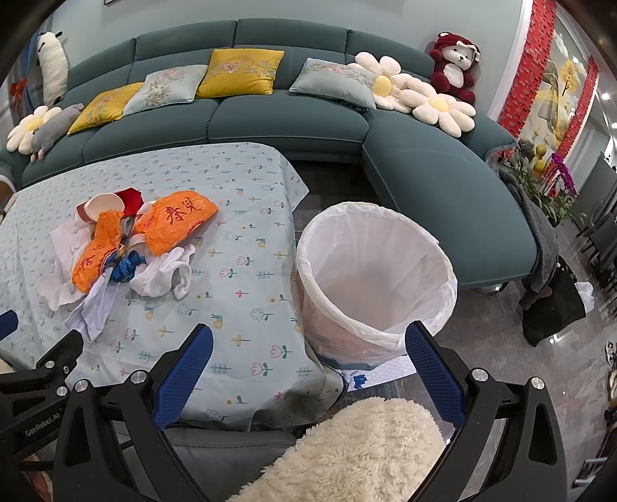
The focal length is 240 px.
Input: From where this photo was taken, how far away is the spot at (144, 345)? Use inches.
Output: 8.9 in
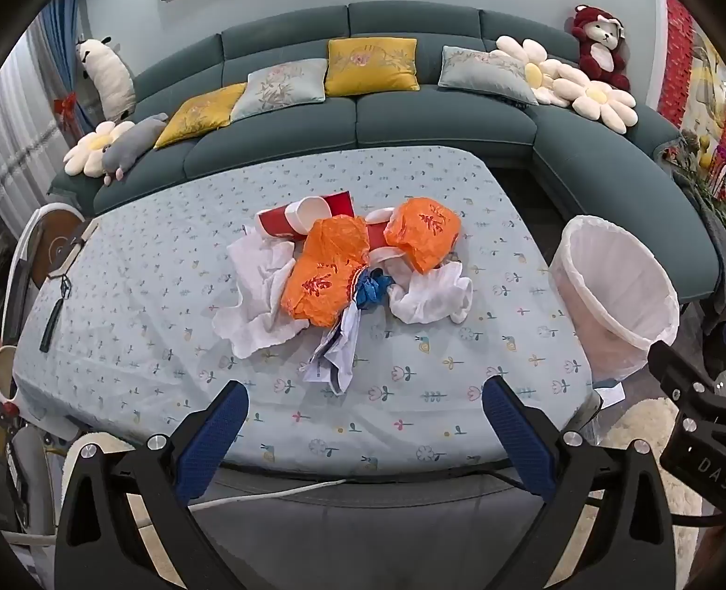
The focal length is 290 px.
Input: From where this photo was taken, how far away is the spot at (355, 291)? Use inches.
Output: 11.2 in
